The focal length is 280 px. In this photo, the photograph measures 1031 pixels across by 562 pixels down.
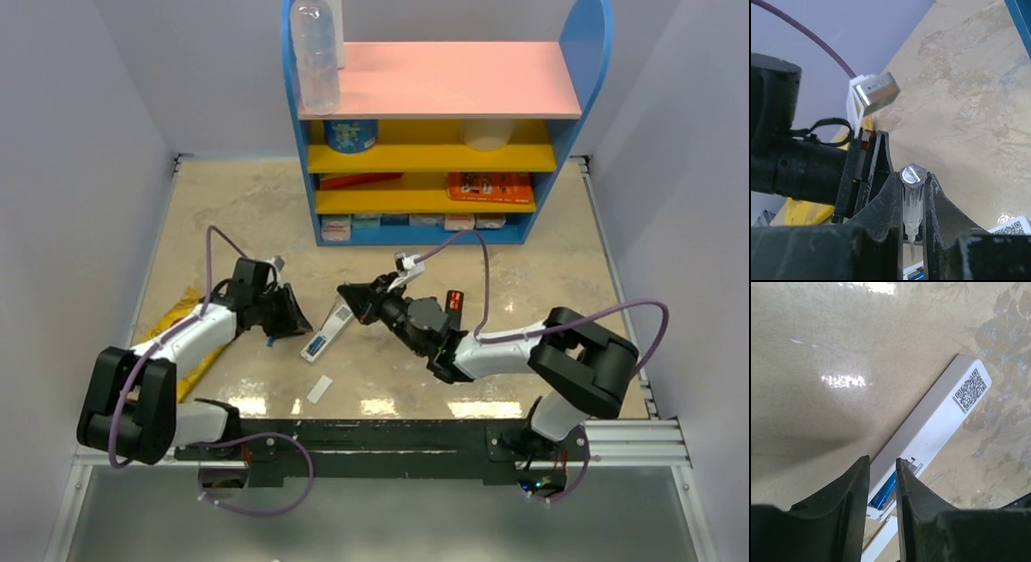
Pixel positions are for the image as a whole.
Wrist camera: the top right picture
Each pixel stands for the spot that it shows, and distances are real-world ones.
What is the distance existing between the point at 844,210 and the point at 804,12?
18.74 inches

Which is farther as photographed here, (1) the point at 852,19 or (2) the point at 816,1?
(1) the point at 852,19

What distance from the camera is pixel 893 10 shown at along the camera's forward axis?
0.662 m

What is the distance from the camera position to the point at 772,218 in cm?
62.1

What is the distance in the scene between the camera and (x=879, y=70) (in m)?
0.678

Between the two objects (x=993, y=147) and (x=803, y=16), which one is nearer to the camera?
(x=993, y=147)

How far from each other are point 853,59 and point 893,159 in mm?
305

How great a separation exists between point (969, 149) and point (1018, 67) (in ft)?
0.455

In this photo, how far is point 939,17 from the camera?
2.045ft

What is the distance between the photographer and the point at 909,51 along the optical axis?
617mm

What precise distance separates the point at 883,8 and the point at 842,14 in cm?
10.3

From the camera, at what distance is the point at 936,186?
12.4 cm

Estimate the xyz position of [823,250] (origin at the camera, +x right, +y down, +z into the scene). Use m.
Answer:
(-0.008, 0.013, 0.034)

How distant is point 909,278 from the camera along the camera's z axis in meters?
0.283

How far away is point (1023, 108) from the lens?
32.8cm

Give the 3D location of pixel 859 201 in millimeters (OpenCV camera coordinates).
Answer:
(-27, 53, 239)

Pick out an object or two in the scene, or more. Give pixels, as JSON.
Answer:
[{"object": "thin clear stick", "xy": [912, 202]}]

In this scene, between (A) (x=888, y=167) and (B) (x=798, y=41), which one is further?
(B) (x=798, y=41)
